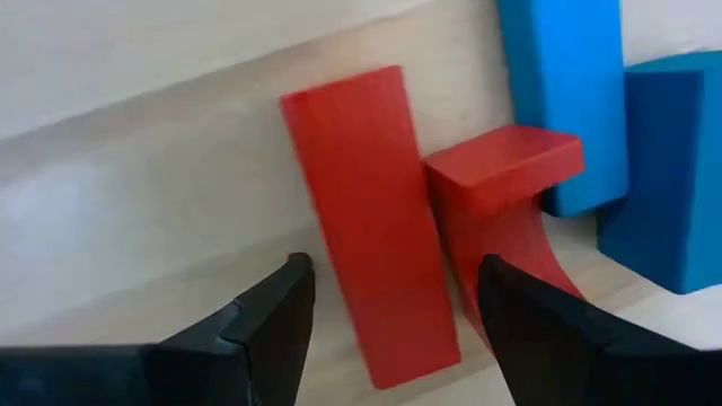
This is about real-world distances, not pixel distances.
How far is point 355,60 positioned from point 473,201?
0.154ft

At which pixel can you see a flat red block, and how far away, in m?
(367, 214), 0.092 m

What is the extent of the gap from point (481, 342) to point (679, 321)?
8.6 cm

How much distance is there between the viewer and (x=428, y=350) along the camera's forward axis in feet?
0.357

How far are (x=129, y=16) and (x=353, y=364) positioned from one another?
0.118 m

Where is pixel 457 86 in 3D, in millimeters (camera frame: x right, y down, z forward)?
(26, -33, 101)

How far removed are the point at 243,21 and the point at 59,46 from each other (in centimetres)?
4.1

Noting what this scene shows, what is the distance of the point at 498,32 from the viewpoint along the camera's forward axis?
0.098 meters

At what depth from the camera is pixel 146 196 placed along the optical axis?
0.096m

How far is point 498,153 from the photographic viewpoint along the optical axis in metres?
0.089

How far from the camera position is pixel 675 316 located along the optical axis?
0.144 m

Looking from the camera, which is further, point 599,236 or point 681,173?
point 599,236

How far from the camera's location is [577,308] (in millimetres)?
71

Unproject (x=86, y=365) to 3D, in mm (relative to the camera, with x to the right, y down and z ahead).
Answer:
(-27, 16, 35)

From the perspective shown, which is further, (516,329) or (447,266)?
(447,266)

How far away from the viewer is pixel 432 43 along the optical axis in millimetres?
96

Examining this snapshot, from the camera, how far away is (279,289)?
0.263ft
